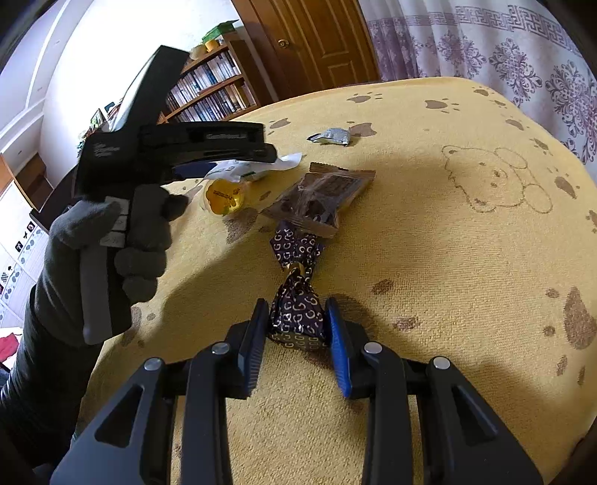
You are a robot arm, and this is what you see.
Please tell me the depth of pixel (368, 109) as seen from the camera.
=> 28.8 cm
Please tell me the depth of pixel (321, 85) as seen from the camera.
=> 134.9 cm
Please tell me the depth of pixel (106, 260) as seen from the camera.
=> 11.1 cm
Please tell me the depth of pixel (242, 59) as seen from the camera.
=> 112.9 cm
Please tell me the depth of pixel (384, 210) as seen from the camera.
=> 16.0 cm
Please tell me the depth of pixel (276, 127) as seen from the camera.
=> 34.9 cm
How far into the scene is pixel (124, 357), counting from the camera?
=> 15.7 cm
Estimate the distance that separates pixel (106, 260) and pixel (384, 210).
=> 19.8 cm
